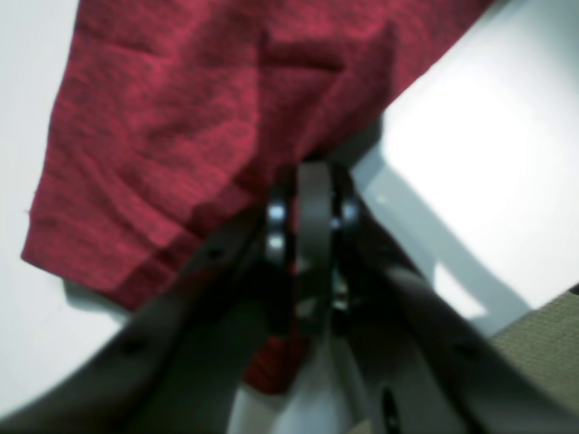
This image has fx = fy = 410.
Q: Work out how far the point at x=465, y=120 is from the camera's viewpoint. I need it in centimeters.
A: 12.1 cm
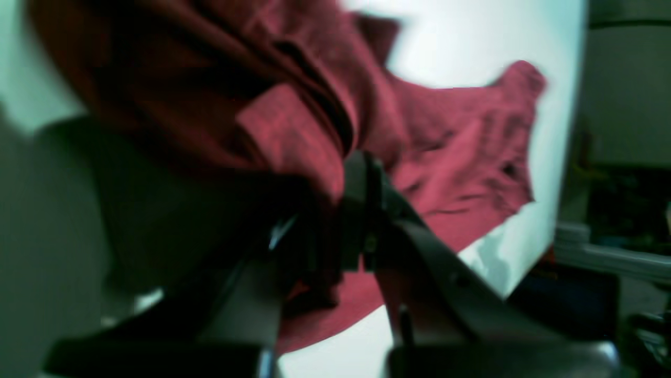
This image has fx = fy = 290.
Q: Work out how far the point at x=75, y=209 is from the camera's viewpoint. I need it in centimeters.
A: 9.4 cm
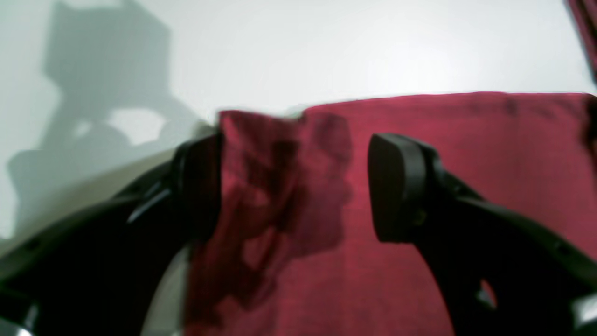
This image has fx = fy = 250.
Q: Work out how far the point at x=512, y=192 is from the camera's viewpoint. I need it in centimeters.
A: 19.2 cm
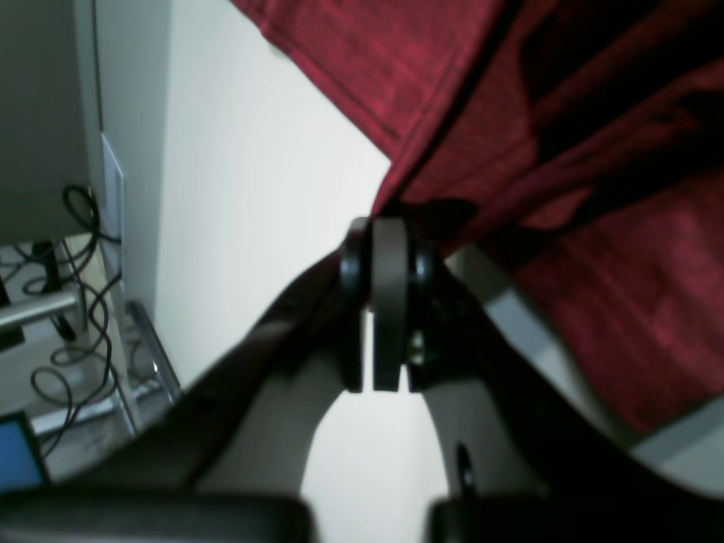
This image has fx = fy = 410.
Q: Work out how far the point at x=132, y=222 is from the camera's viewpoint. I need it in centimeters.
A: 50.3 cm
